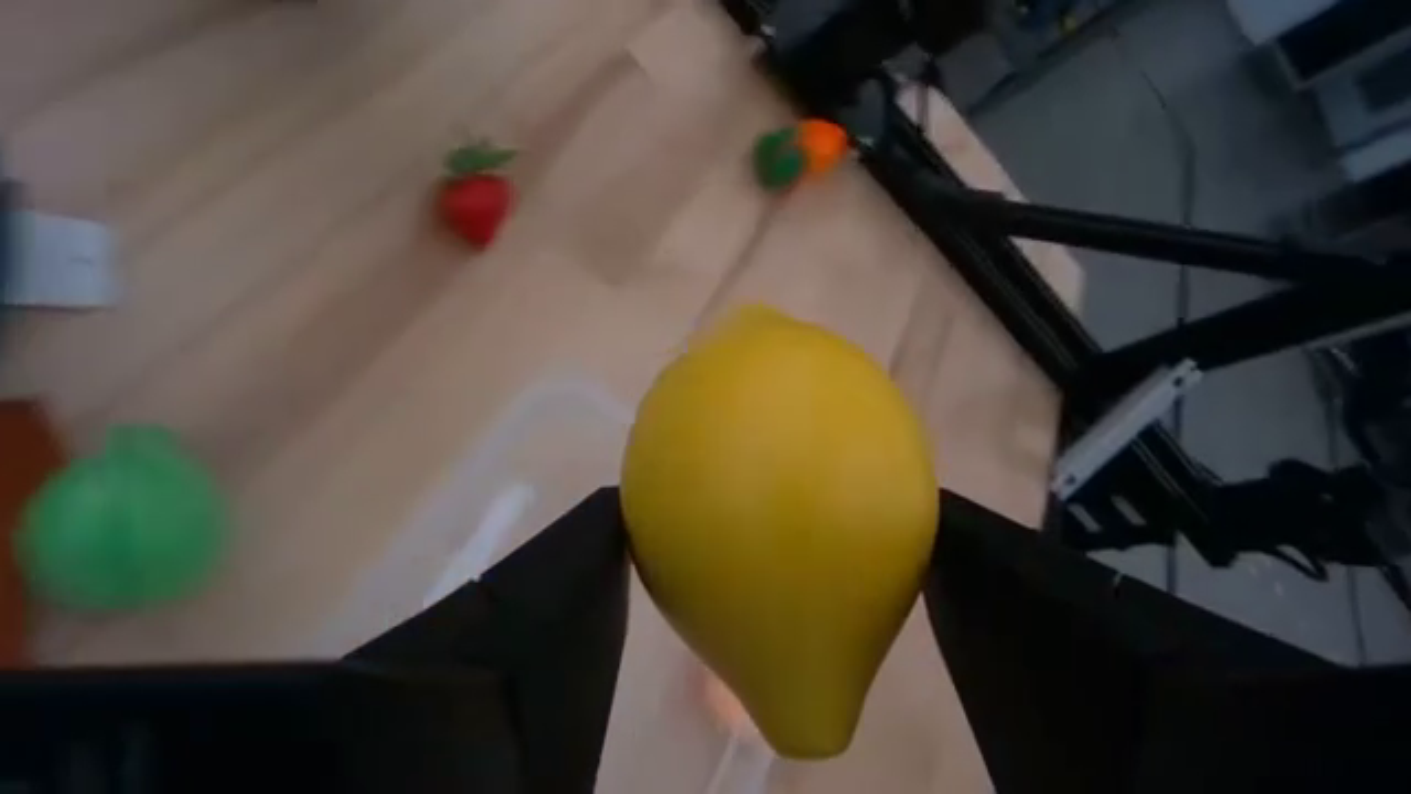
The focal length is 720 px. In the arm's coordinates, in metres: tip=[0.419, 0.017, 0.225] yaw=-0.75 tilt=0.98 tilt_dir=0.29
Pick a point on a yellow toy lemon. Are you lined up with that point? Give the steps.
Yellow toy lemon: pixel (774, 519)
Where the gripper would land if lowered straight down: (776, 527)
Gap right in the image ≈ -0.016 m
Gap up in the image ≈ -0.006 m
Image right, in the arm's axes = (cos(yaw), sin(yaw)) = (cos(-0.75), sin(-0.75)) = (0.732, -0.682)
Image up, in the arm's axes = (-sin(yaw), cos(yaw)) = (0.682, 0.732)
Move = gap right * image right + gap up * image up = -0.016 * (0.732, -0.682) + (-0.006) * (0.682, 0.732) = (-0.016, 0.007) m
Target = tip + move = (0.419, 0.017) + (-0.016, 0.007) = (0.403, 0.024) m
Length of the move = sqrt((-0.016)^2 + 0.007^2) = 0.017 m
Lined up (within 0.02 m)? 0.017 < 0.02, so yes
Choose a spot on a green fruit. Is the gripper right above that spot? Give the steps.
Green fruit: pixel (122, 519)
Where the gripper would land if lowered straight down: (776, 527)
Gap right in the image ≈ -0.090 m
Gap up in the image ≈ 0.031 m
Image right, in the arm's axes = (cos(yaw), sin(yaw)) = (cos(-0.75), sin(-0.75)) = (0.732, -0.682)
Image up, in the arm's axes = (-sin(yaw), cos(yaw)) = (0.682, 0.732)
Move = gap right * image right + gap up * image up = -0.090 * (0.732, -0.682) + 0.031 * (0.682, 0.732) = (-0.045, 0.084) m
Target = tip + move = (0.419, 0.017) + (-0.045, 0.084) = (0.374, 0.101) m
Length of the move = sqrt((-0.045)^2 + 0.084^2) = 0.095 m
Lined up (within 0.02 m)? 0.095 >= 0.02, so no
